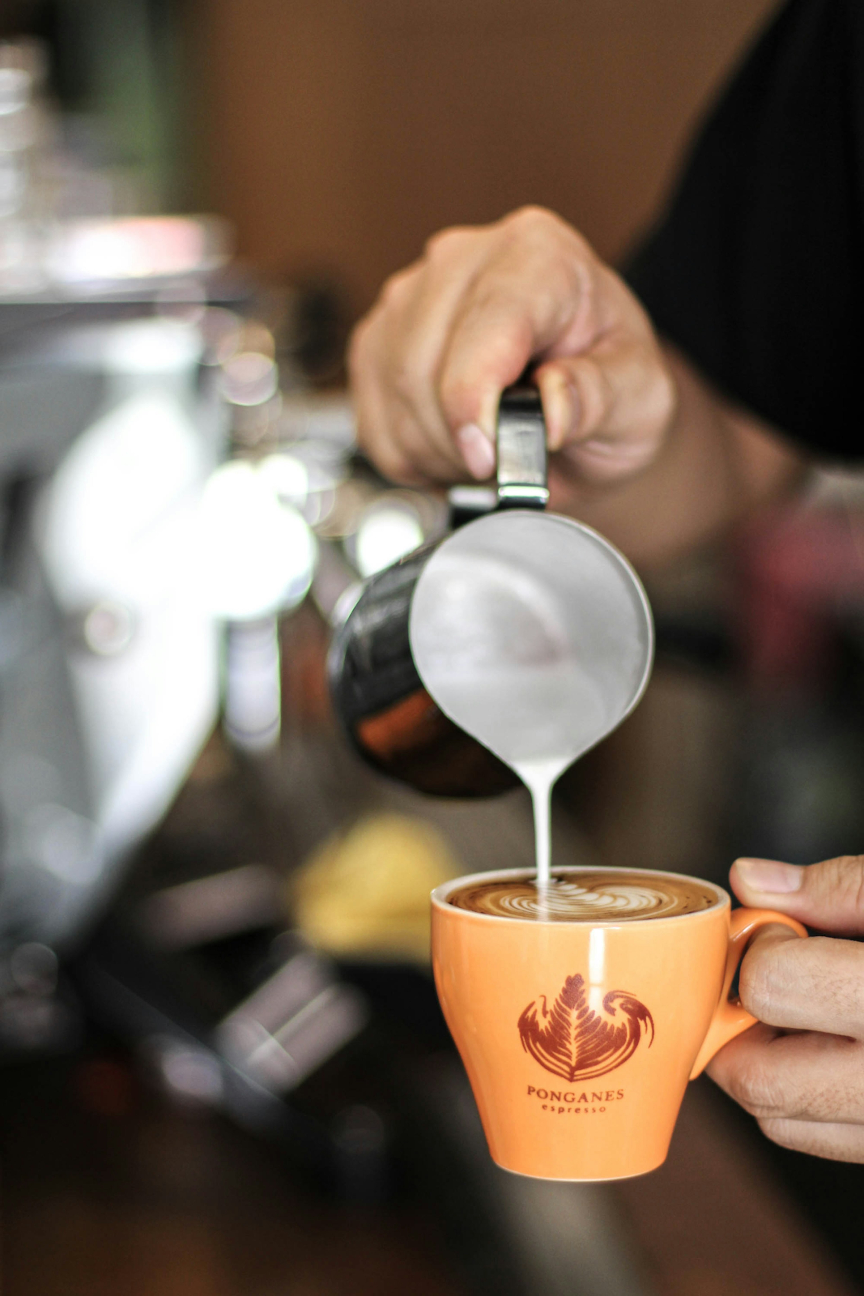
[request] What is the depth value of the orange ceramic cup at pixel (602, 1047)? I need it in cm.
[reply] 50.2 cm
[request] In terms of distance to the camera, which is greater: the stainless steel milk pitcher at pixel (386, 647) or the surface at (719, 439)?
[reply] the surface at (719, 439)
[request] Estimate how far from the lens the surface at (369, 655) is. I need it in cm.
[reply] 57.9 cm
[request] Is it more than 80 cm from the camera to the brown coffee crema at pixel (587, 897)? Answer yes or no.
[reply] no
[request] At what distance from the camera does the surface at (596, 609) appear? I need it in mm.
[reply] 579 mm
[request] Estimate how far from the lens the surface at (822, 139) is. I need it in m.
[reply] 0.769 m
